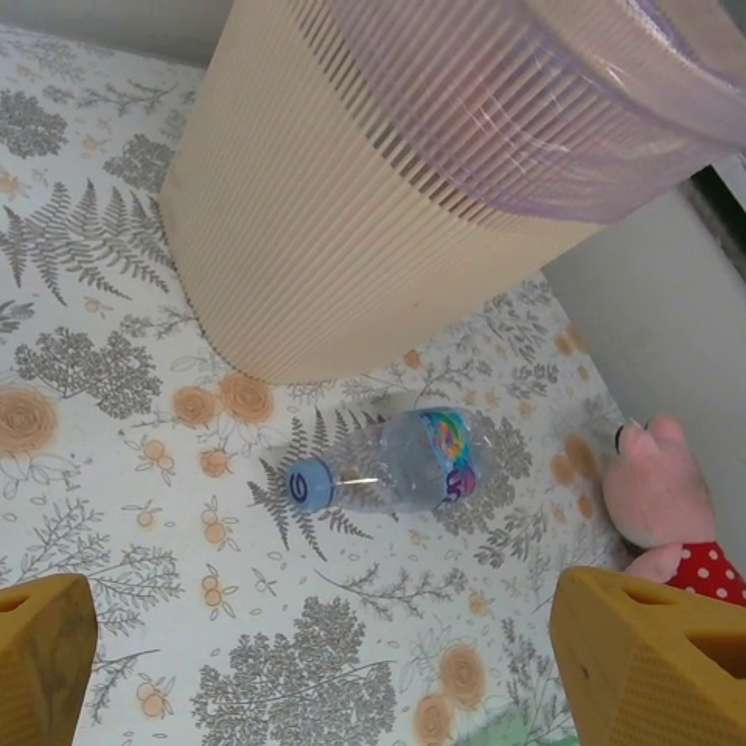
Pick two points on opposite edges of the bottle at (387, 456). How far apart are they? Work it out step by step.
True size ≈ 6.1 cm
Endpoints: (381, 423), (398, 512)
Size in the image = √((398 - 381)² + (512 - 423)²) = 91 px
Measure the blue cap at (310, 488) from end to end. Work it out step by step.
True size ≈ 3.1 cm
Endpoints: (310, 459), (310, 510)
Size in the image = 510 - 459 = 51 px
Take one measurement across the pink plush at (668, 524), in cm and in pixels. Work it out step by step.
True size ≈ 7.5 cm
Endpoints: (629, 541), (713, 506)
Size in the image = √((713 - 629)² + (541 - 506)²) = 91 px
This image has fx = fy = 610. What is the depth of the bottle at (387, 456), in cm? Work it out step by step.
Distance = focal length × true size / size in the image = 610 × 6.1 / 91 = 40.9 cm
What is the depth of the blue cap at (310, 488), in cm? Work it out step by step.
Distance = focal length × true size / size in the image = 610 × 3.1 / 51 = 37.1 cm
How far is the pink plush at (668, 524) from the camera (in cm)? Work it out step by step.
Distance = focal length × true size / size in the image = 610 × 7.5 / 91 = 50.3 cm
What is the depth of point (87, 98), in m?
0.472
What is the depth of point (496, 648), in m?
0.435
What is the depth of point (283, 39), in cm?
29.7
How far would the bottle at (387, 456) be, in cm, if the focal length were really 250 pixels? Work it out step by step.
Distance = focal length × true size / size in the image = 250 × 6.1 / 91 = 16.8 cm
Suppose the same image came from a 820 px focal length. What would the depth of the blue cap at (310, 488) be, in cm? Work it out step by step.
Distance = focal length × true size / size in the image = 820 × 3.1 / 51 = 49.8 cm
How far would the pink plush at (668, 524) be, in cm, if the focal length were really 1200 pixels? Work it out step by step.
Distance = focal length × true size / size in the image = 1200 × 7.5 / 91 = 98.9 cm
